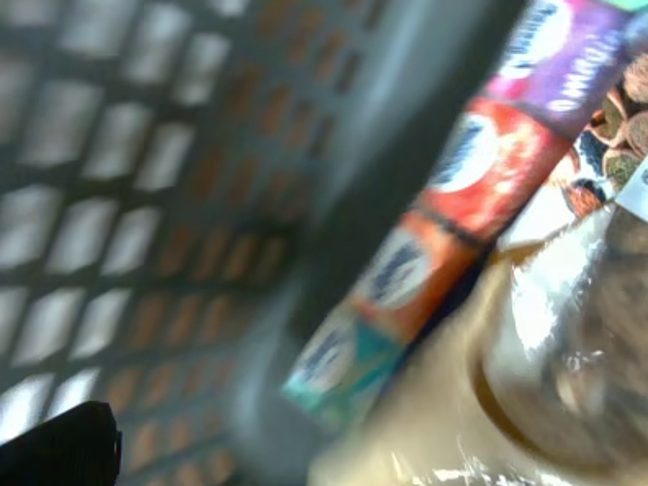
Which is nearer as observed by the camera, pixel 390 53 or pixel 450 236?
pixel 450 236

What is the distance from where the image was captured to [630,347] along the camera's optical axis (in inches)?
7.15

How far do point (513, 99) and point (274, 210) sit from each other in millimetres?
137

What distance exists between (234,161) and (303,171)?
0.181 feet

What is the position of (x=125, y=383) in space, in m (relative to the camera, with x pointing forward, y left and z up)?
(0.245, 0.089, -0.064)

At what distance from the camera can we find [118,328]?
232 millimetres

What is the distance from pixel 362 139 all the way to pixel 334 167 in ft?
0.075

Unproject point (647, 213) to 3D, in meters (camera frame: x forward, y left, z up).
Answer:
(0.184, -0.117, 0.011)

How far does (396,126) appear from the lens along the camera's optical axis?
0.304 metres

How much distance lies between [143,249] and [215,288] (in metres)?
0.054

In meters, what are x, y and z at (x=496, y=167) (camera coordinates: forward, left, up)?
(0.208, -0.069, 0.030)

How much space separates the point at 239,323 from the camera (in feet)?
0.984

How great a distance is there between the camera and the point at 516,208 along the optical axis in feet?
0.670

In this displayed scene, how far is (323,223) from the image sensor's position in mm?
316

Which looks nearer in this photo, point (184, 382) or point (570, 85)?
point (570, 85)

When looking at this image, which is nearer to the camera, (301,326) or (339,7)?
(339,7)

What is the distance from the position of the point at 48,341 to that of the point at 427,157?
20.4cm

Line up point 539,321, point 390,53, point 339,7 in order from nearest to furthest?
point 539,321 → point 339,7 → point 390,53

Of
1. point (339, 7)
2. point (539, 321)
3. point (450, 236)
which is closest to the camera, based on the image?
point (539, 321)

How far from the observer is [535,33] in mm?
210

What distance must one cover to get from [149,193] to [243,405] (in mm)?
154

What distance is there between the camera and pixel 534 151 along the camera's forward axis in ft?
0.668

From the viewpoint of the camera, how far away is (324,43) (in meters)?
0.269
